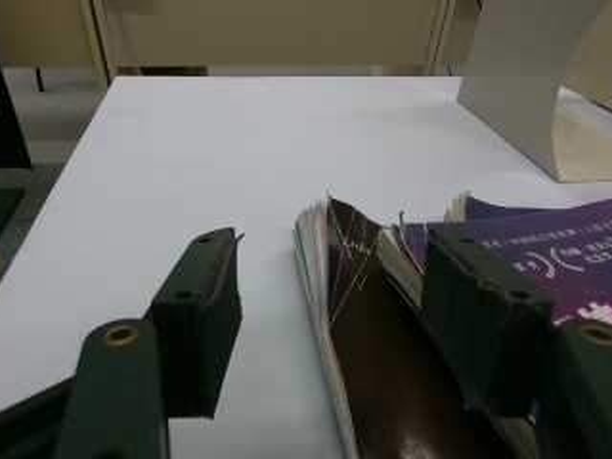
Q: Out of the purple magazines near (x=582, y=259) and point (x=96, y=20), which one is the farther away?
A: Point (x=96, y=20).
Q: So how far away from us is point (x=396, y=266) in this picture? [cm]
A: Approximately 15.5 cm.
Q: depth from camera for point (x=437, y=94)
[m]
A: Approximately 0.373 m.
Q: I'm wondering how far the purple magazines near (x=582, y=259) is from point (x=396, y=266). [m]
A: Approximately 0.079 m.
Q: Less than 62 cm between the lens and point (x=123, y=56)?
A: No.
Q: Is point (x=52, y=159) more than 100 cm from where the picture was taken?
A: Yes.
